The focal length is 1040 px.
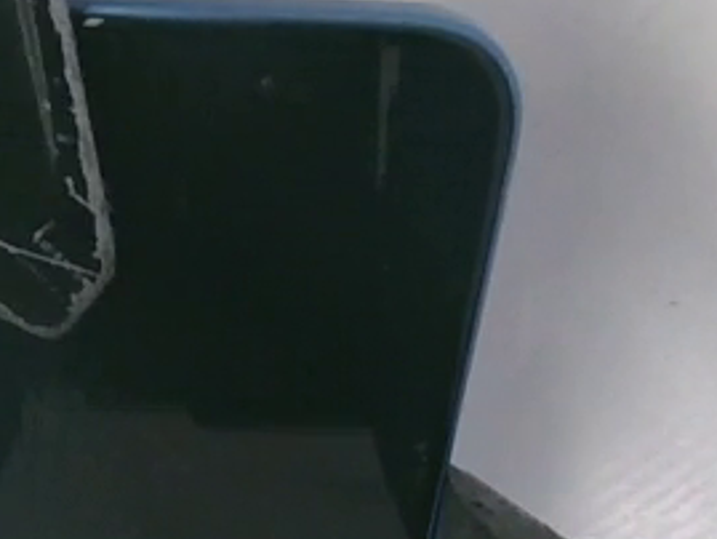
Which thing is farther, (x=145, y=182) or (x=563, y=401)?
(x=563, y=401)

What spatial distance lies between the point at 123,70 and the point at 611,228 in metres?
0.109

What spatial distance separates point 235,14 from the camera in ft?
0.364

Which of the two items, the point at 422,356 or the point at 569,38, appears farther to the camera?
the point at 569,38

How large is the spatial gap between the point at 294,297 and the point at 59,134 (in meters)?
0.035

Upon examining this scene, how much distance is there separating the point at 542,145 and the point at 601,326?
0.034 metres

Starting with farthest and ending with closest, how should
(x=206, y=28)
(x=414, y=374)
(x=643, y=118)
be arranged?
(x=643, y=118)
(x=414, y=374)
(x=206, y=28)

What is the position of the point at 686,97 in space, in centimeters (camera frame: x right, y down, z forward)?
(5.5, -2.9, 19.4)

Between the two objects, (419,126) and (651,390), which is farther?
(651,390)

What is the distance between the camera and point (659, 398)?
195 millimetres

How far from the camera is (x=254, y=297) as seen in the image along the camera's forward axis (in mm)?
124

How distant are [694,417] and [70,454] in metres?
0.115

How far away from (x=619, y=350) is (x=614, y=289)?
0.036 feet

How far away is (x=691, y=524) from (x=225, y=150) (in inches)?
4.85

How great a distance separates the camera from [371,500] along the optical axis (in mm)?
139

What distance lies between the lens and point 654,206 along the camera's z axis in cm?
19.5

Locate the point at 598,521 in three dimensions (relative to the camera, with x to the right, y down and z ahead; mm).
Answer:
(44, 46, 196)

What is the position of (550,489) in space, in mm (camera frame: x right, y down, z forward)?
(35, 41, 197)

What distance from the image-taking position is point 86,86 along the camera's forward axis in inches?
4.41

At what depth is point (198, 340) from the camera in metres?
0.126

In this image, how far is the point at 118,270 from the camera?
0.121 m

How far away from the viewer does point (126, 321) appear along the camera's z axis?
0.407 ft

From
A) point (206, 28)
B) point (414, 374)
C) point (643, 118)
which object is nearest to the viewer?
point (206, 28)
